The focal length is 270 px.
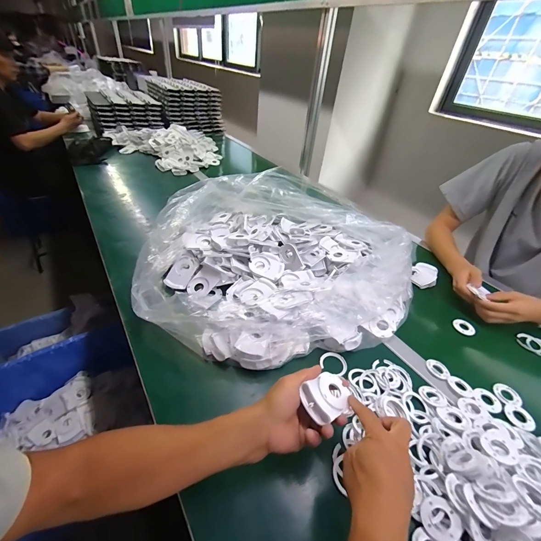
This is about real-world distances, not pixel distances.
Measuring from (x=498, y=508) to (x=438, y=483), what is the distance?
67mm

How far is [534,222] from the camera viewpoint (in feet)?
2.333

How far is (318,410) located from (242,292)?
0.308m

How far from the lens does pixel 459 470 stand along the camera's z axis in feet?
1.184

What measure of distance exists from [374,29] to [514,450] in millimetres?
1698

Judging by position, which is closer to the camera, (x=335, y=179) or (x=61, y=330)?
(x=61, y=330)

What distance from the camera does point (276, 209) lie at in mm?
874

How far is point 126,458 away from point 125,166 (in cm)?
125.5

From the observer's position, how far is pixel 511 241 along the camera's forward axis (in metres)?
0.759

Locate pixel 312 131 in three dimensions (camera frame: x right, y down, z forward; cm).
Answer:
(19.8, -65.6, 127.7)

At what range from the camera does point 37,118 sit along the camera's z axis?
5.413ft

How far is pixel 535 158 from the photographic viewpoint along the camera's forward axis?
0.696 m

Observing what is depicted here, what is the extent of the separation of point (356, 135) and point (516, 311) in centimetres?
146.6

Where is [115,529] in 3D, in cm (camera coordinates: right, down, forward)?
(-24.8, 41.4, 43.4)

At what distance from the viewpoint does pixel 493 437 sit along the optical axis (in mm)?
399

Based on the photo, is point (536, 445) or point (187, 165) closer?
point (536, 445)

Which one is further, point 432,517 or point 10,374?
point 10,374

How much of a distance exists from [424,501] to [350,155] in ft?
5.947

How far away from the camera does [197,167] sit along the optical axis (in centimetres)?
127.5

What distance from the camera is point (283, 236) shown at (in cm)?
80.7

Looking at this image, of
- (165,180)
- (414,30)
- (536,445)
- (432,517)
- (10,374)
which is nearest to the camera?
(432,517)

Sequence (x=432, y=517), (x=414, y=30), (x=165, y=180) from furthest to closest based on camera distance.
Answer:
(x=414, y=30)
(x=165, y=180)
(x=432, y=517)

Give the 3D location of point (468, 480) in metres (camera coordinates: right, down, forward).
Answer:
(0.260, 0.275, 0.356)
